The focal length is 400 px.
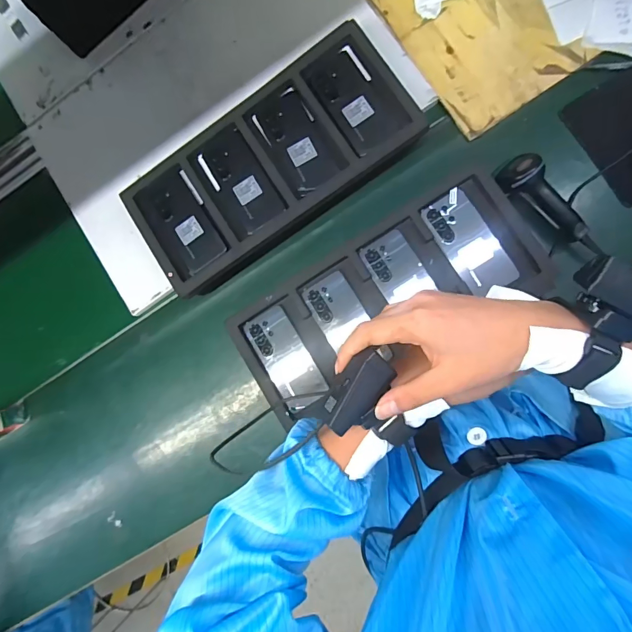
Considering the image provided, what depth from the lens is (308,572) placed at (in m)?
1.49

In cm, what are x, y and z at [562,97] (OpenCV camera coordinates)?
(42.8, -37.9, 69.2)

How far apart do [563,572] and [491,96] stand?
0.72 metres

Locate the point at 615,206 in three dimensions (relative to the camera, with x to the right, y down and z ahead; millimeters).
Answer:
(506, -185, 672)

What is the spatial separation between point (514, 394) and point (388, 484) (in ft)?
0.58

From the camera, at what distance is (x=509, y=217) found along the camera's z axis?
0.62m

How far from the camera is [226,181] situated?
67.6 cm

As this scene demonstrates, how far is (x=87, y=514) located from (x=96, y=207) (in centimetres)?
61.3

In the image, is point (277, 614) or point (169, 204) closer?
point (277, 614)

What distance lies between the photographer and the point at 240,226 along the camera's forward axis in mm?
669

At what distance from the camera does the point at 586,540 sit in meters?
0.27

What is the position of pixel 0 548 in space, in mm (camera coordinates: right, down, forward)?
(-689, 507, 870)

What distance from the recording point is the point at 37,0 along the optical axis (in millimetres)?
693

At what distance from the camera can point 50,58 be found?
836 mm

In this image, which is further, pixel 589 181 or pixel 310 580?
pixel 310 580

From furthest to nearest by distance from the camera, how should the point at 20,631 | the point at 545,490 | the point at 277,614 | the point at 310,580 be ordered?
1. the point at 310,580
2. the point at 20,631
3. the point at 545,490
4. the point at 277,614

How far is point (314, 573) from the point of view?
1469mm

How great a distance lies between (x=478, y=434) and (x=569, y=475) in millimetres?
119

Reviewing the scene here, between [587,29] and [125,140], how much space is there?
2.831 ft

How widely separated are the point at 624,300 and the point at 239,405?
626 mm

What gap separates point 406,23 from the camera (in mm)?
735

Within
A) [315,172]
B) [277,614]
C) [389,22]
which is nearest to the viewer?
[277,614]

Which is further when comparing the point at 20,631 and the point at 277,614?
the point at 20,631
